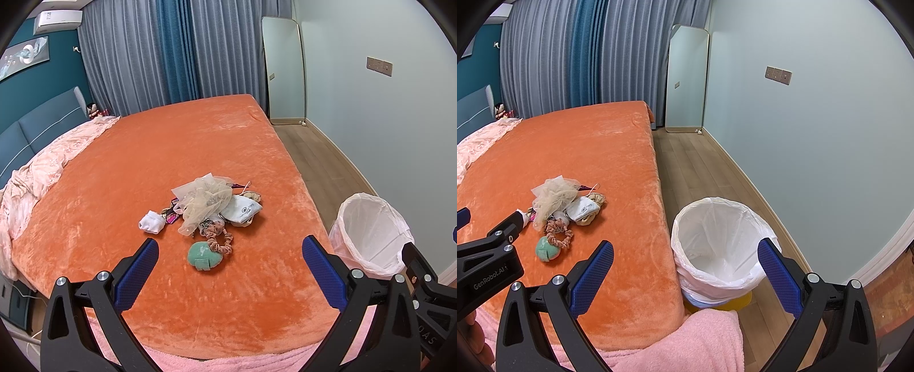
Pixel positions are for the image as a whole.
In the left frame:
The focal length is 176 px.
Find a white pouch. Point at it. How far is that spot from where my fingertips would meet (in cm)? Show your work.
Where the fingertips would meet: pixel (229, 232), depth ≈ 13.1 cm
White pouch: pixel (241, 210), depth ≈ 40.4 cm
Forward = object depth - fingertip depth = 40.4 - 13.1 = 27.3 cm
Right of the fingertips ≈ 2.9 cm
Down from the fingertips ≈ 2.2 cm
Total distance = √(forward² + right² + down²) = √(27.3² + 2.9² + 2.2²) = 27.5 cm
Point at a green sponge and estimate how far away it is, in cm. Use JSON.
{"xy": [204, 255], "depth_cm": 32.3}
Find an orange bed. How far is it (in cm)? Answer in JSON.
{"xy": [200, 137], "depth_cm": 82.0}
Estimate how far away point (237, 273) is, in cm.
32.2
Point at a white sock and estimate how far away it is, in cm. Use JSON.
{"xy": [152, 222], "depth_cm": 40.6}
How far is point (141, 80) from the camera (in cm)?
169.1
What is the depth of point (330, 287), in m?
0.069
